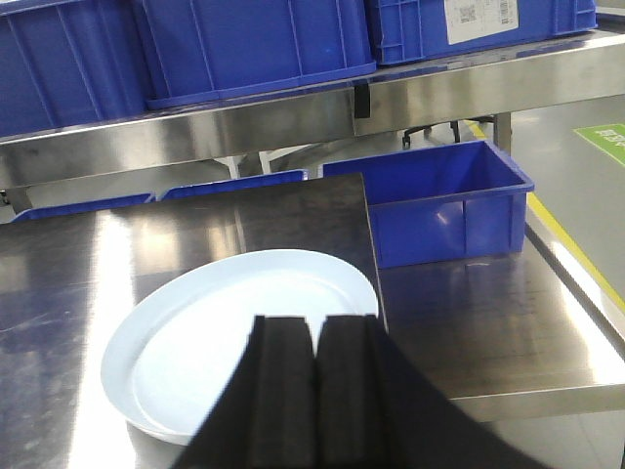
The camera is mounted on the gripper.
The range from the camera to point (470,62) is 60 cm.
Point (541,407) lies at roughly 78 cm from the camera.
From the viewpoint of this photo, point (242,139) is 61 cm away.
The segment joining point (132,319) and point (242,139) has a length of 31 cm.
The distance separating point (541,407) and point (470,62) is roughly 55 cm.
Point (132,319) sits 36 cm from the camera.
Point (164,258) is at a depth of 48 cm.
